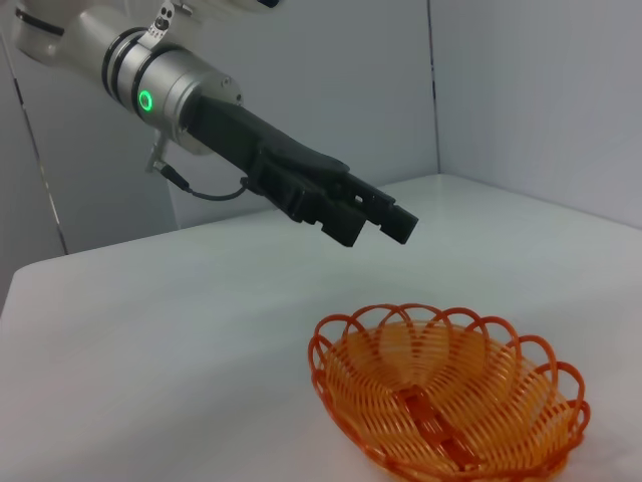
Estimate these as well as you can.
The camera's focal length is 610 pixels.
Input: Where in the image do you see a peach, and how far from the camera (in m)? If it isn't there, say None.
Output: None
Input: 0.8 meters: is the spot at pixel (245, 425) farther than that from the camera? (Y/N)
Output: N
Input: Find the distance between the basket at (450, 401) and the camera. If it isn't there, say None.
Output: 0.346 meters
